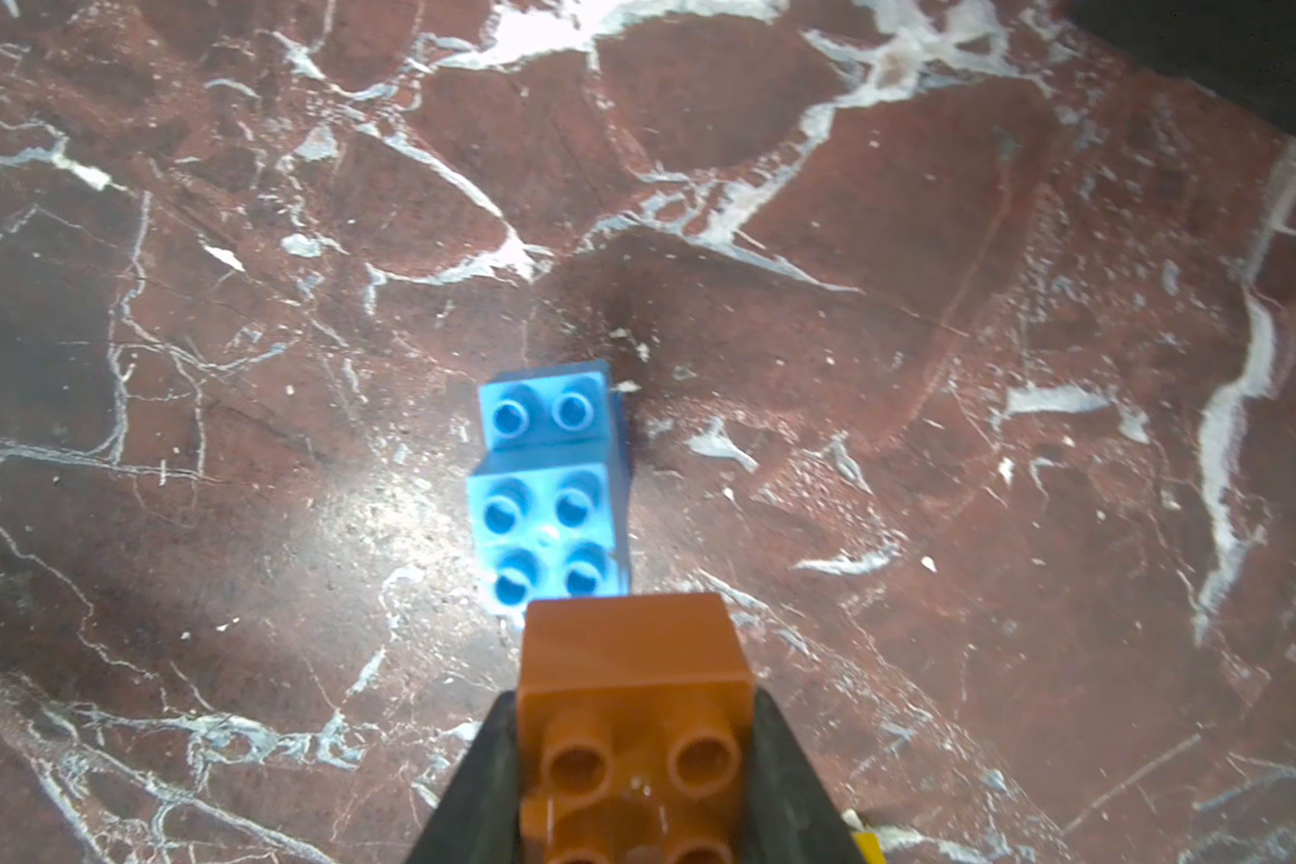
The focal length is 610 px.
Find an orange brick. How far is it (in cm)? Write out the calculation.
Location: (634, 681)
Edge pixels: (519, 753), (747, 746)
Span in pixels = √((747 − 519)² + (753 − 746)²) = 228 px
True span ≈ 3.0 cm
Distance = focal length × true span ÷ span in pixels = 610 × 3.0 ÷ 228 = 8.0 cm
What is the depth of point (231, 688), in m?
0.236
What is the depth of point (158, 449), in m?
0.221
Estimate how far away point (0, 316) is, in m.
0.216
